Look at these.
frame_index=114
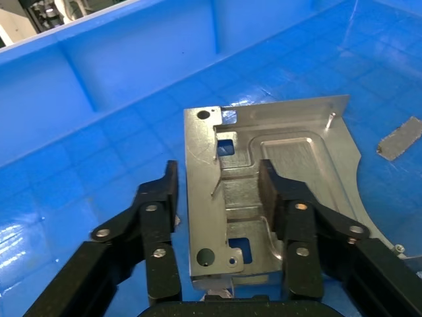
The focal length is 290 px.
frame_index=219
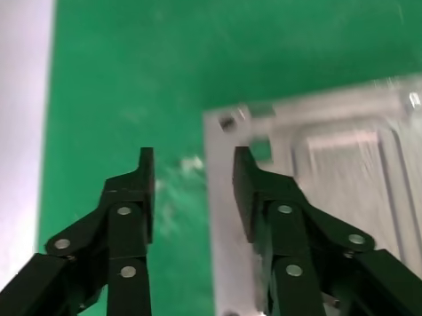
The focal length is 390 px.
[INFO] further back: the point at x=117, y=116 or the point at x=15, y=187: The point at x=15, y=187
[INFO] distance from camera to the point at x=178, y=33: 0.239 metres
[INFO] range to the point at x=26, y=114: 0.399 metres
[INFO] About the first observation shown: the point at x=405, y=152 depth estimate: 0.257 metres
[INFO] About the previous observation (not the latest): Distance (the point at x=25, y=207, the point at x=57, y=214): 0.035 metres
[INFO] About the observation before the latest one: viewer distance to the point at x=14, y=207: 0.249 metres
